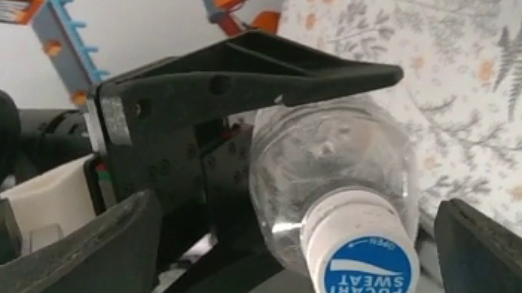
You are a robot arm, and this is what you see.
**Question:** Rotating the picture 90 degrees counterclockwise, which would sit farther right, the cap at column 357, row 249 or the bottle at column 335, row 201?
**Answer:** the cap

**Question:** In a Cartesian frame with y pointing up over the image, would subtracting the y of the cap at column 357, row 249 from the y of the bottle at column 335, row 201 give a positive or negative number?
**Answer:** positive

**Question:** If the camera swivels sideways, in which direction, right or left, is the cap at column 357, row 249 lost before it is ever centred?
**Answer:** left

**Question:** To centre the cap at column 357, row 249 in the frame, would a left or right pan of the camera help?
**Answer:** right

